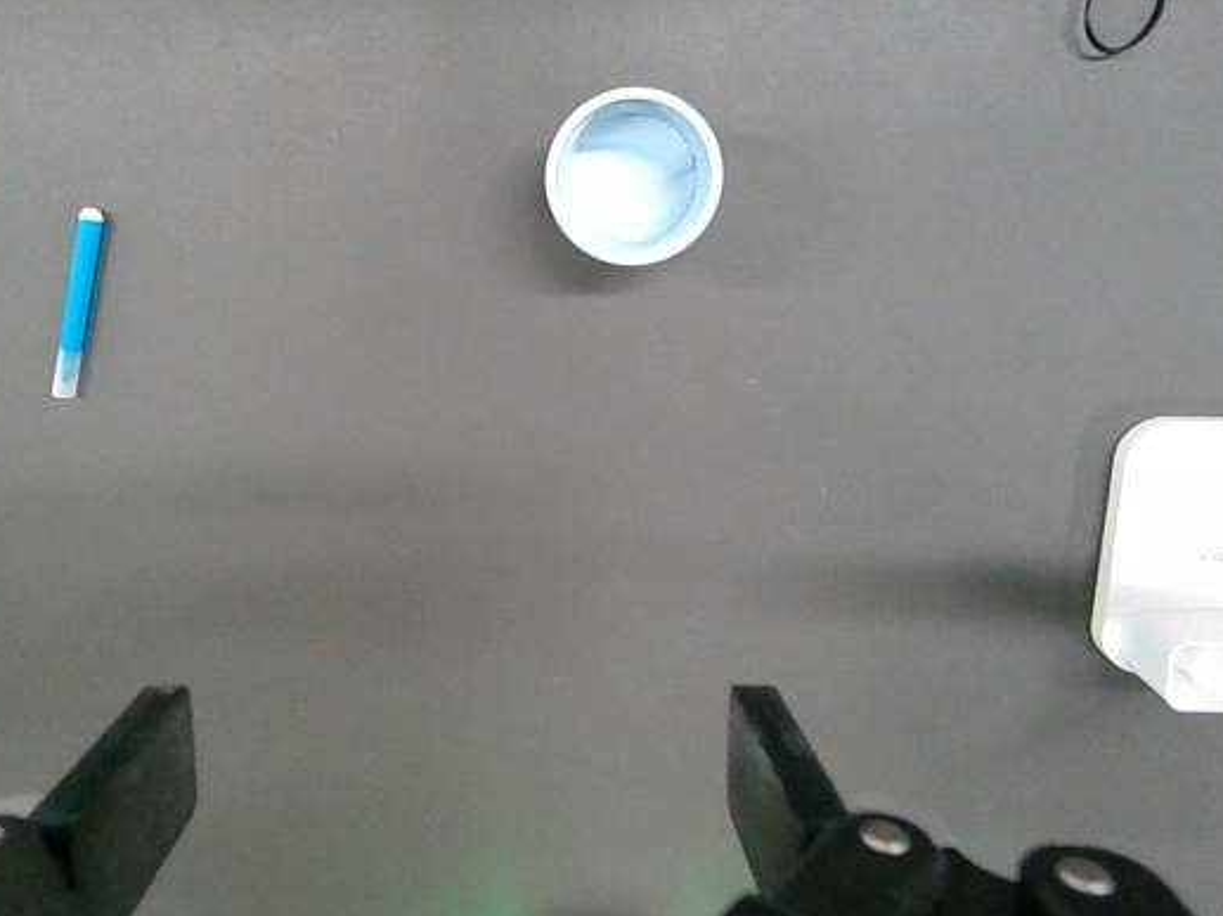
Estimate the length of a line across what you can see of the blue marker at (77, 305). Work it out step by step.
Real size: about 13.5 cm
Edges: (64, 395), (93, 208)
Size in pixels = sqrt((93 - 64)^2 + (395 - 208)^2) = 189 px
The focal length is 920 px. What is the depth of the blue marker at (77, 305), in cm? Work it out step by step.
Depth = focal length * real size / size in pixels = 920 * 13.5 / 189 = 65.7 cm
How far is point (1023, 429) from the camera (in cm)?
57.7
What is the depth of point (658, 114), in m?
0.51
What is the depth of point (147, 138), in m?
0.60
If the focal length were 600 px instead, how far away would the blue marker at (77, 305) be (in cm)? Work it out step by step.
Depth = focal length * real size / size in pixels = 600 * 13.5 / 189 = 42.9 cm
